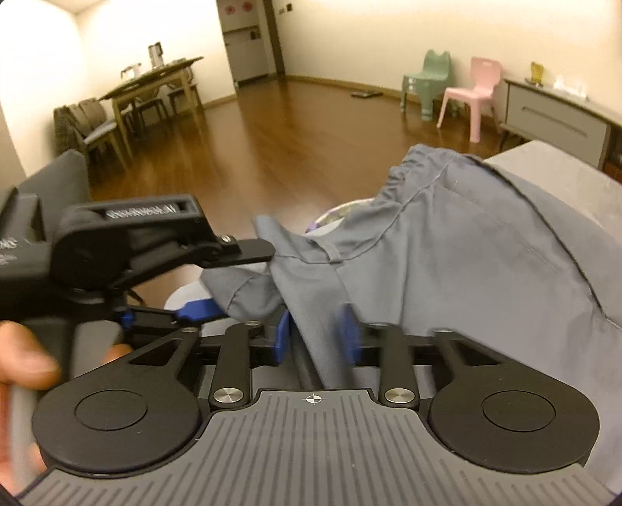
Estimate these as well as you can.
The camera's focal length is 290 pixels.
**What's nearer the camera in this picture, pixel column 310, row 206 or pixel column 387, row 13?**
pixel column 310, row 206

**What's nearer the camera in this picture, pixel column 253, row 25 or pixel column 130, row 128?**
pixel column 130, row 128

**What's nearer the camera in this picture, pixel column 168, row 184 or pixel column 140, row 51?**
pixel column 168, row 184

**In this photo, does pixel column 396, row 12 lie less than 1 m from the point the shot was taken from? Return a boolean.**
false

